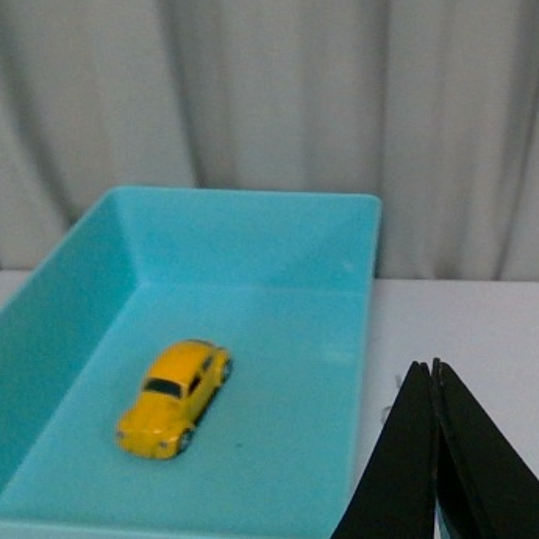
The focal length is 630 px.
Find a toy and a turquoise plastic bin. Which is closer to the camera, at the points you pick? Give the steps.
Toy: pixel (191, 371), depth ≈ 44.4 cm
Turquoise plastic bin: pixel (3, 492), depth ≈ 40.3 cm
Depths: 40.3 < 44.4
Answer: turquoise plastic bin
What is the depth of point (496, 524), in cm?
6.6
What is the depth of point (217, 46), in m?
0.498
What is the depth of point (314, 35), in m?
0.481
